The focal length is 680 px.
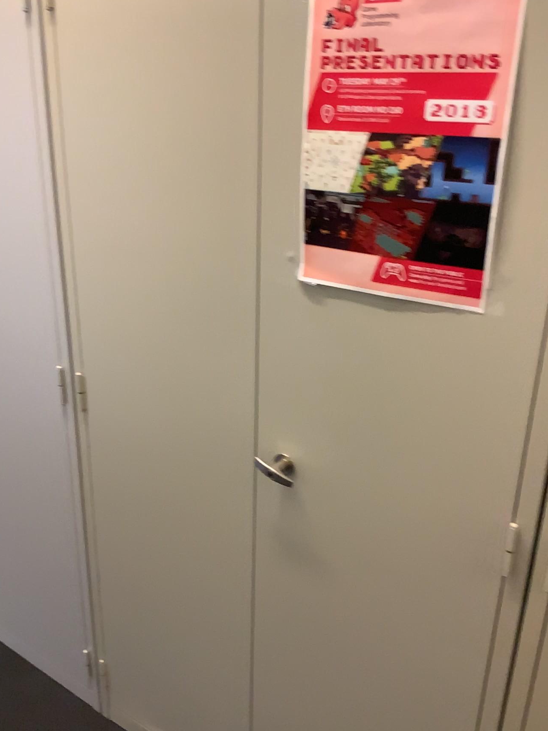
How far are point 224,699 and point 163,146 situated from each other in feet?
3.87

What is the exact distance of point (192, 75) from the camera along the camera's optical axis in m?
1.10

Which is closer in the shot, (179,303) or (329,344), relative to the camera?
(329,344)

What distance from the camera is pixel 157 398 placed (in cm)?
137

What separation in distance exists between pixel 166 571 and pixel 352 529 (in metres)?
0.53

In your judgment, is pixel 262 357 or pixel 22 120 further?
pixel 22 120

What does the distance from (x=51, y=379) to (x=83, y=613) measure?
642mm

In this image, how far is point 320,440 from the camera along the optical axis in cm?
117

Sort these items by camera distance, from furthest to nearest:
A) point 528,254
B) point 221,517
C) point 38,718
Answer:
point 38,718, point 221,517, point 528,254

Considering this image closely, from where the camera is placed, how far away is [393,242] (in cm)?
97

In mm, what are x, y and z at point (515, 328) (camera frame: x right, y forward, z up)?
(324, 913, 50)

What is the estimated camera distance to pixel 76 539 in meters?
1.69

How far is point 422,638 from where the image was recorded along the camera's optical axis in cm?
115

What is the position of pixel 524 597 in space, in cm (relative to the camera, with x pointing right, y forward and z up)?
(37, 102, -35)

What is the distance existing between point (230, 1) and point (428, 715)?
1.22 meters

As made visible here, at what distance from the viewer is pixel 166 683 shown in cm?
165

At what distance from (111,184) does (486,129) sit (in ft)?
2.32

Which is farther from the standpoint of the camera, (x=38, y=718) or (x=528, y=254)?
(x=38, y=718)

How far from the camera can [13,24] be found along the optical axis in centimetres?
132

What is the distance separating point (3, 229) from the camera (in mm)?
1492

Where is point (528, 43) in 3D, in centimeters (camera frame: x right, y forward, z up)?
(30, 81, 38)

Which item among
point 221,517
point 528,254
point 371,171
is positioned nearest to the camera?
point 528,254

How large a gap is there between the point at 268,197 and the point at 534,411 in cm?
51
